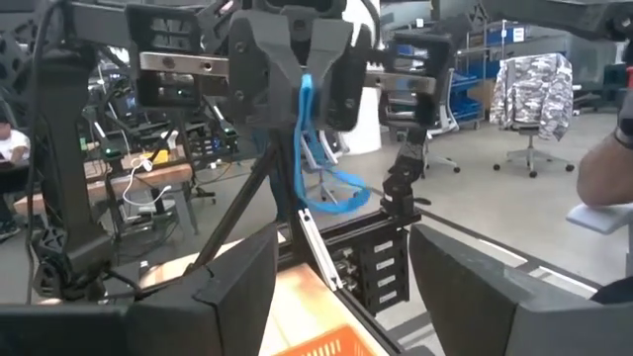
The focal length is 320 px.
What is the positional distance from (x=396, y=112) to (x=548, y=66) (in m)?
3.325

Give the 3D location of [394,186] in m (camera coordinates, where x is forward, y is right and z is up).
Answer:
(0.693, 0.163, -0.011)

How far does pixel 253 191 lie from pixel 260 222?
2361 mm

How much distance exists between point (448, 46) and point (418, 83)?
26 mm

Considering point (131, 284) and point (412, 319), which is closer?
point (131, 284)

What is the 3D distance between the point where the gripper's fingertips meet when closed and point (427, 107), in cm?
12.9

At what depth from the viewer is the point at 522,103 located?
2.913 m

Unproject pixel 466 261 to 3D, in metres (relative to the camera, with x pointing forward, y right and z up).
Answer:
(0.076, 0.035, -0.019)

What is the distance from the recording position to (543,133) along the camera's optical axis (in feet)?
9.257

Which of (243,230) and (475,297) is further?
(243,230)

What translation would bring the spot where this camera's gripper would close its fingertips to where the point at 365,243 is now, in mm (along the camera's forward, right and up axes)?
(549, 86, -110)

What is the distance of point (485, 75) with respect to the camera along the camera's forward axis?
15.871ft

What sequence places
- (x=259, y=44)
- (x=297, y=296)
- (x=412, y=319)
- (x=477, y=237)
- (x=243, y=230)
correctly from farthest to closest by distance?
(x=243, y=230) → (x=477, y=237) → (x=412, y=319) → (x=297, y=296) → (x=259, y=44)

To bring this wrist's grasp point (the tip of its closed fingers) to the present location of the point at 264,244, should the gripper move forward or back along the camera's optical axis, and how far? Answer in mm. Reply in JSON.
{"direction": "back", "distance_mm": 23}

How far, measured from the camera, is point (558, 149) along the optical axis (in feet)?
12.206

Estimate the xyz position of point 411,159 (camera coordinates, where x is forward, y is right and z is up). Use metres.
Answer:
(0.655, 0.191, 0.044)

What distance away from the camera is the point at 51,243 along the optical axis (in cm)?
44.1

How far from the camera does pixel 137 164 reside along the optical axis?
1.673m

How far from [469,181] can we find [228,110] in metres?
3.450

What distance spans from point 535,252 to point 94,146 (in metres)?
2.702

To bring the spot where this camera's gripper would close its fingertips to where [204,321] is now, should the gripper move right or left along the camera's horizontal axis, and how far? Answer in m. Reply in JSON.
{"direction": "left", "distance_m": 0.029}

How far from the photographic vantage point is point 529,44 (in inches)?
183.85

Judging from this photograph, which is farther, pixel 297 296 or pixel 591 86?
pixel 591 86

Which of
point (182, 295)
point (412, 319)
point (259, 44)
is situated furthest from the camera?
point (412, 319)

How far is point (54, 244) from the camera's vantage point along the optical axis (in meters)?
0.440

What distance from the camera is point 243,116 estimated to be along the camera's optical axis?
0.582 ft

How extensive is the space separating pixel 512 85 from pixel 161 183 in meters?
3.073
